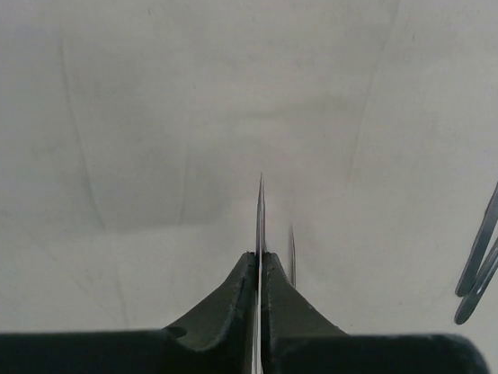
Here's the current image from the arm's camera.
Compared with the fingertips, the thin silver instrument at 466,284 sits off to the side by 14.2 cm to the right.
The thin silver instrument at 466,284 lies ahead of the gripper tips, along the gripper axis, by 4.0 cm.
